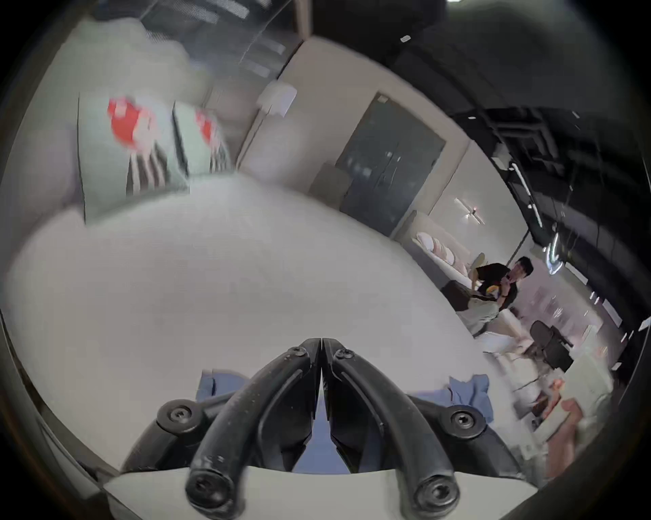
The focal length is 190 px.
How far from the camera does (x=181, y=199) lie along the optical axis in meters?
0.48

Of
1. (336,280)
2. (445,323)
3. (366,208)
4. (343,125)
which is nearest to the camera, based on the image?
(336,280)

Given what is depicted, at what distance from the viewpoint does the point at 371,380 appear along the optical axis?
67mm

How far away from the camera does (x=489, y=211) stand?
3129mm

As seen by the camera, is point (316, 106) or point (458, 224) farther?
point (458, 224)

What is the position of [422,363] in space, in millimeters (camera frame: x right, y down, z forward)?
(249, 267, 409)

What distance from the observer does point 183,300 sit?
0.25m

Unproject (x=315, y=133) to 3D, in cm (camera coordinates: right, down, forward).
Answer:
(-15.0, -180.6, 236.0)

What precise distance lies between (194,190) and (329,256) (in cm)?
57.0

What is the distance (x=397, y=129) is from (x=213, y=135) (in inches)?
107.22

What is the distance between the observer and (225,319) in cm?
27.0

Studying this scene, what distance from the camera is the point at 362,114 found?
7.447 ft

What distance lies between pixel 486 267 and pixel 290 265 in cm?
207.9

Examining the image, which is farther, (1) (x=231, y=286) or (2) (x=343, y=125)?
(2) (x=343, y=125)

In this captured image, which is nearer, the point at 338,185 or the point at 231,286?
the point at 231,286

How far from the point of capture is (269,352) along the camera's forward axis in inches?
10.37

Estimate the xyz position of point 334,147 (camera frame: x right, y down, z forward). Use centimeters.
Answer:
(12.7, -164.0, 249.0)

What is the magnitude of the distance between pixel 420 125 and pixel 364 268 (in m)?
3.04

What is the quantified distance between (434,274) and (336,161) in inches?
81.70

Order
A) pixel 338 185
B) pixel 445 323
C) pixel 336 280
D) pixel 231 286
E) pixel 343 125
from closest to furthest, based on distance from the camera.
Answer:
pixel 231 286 → pixel 336 280 → pixel 445 323 → pixel 338 185 → pixel 343 125

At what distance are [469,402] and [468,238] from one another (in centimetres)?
416.6

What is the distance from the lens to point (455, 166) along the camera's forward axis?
2.69 metres

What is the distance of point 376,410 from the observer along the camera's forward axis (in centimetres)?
5.2
